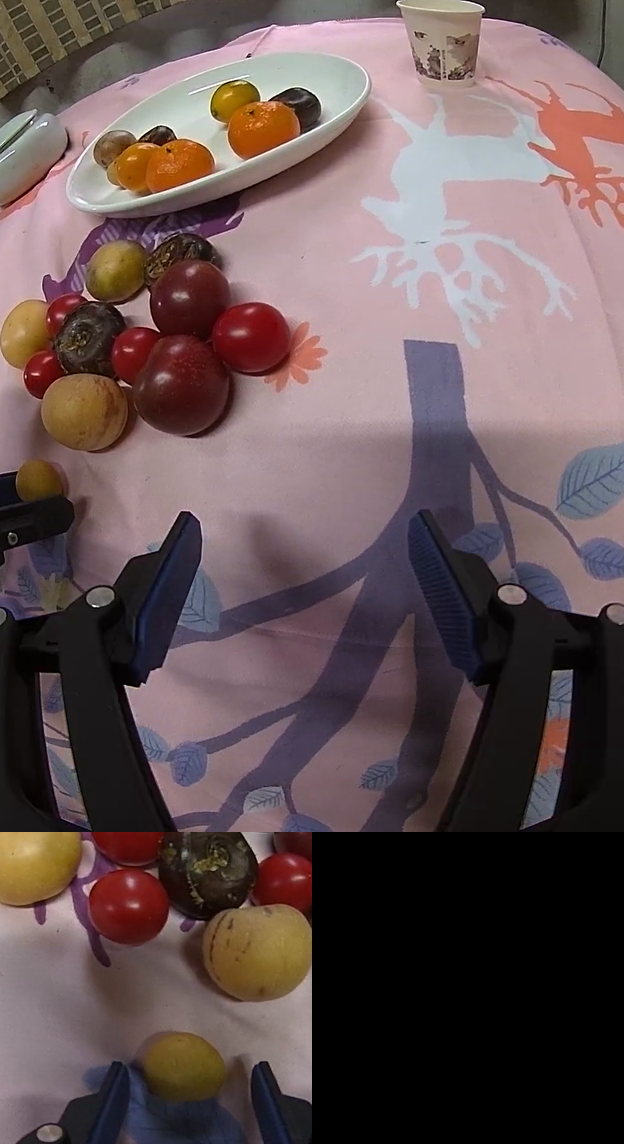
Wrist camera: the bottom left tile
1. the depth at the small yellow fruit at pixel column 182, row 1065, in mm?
109 millimetres
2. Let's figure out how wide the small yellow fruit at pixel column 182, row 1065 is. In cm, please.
3.0 centimetres
